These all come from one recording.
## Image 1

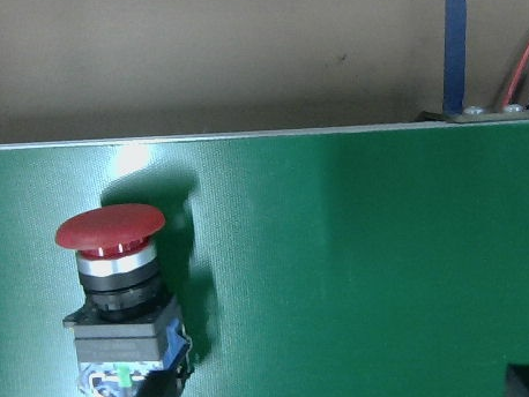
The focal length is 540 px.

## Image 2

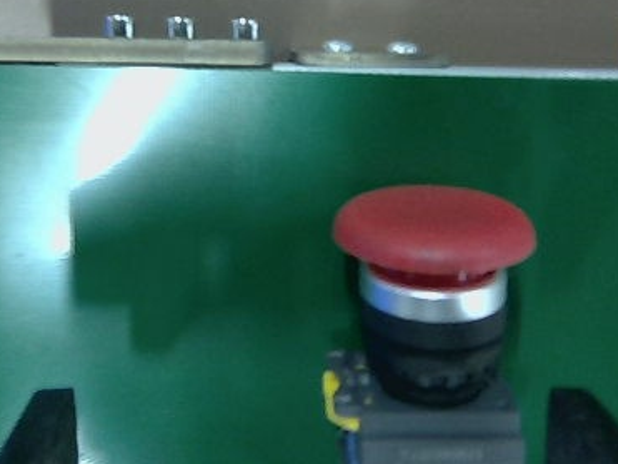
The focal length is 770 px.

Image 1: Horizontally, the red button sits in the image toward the left.
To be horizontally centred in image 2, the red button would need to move left.
